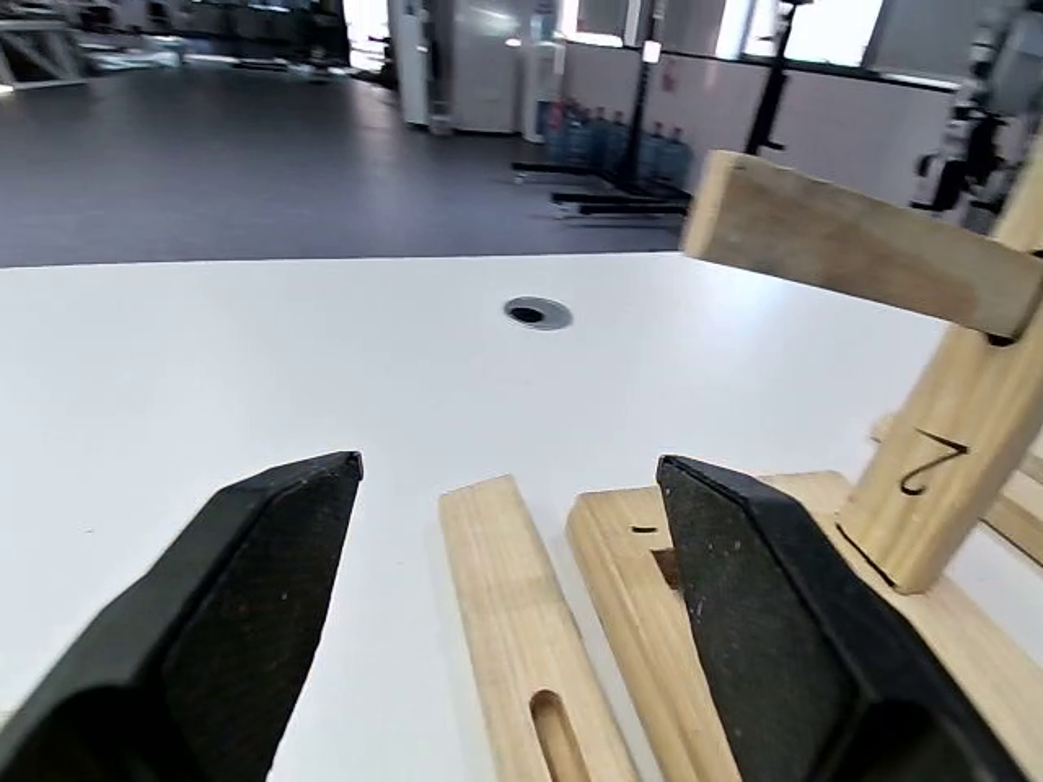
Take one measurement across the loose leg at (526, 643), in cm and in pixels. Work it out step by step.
Actual span ≈ 3.8 cm
Endpoints: (471, 666), (574, 625)
Apparent span = √((574 - 471)² + (666 - 625)²) = 111 px
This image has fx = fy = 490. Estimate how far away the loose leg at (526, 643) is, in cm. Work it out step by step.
Distance from the camera = focal length × actual span / apparent span = 490 × 3.8 / 111 = 16.8 cm
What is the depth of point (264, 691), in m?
0.065
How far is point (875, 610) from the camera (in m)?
0.055
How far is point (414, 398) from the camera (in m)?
0.301
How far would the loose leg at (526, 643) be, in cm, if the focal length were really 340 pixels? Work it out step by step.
Distance from the camera = focal length × actual span / apparent span = 340 × 3.8 / 111 = 11.6 cm
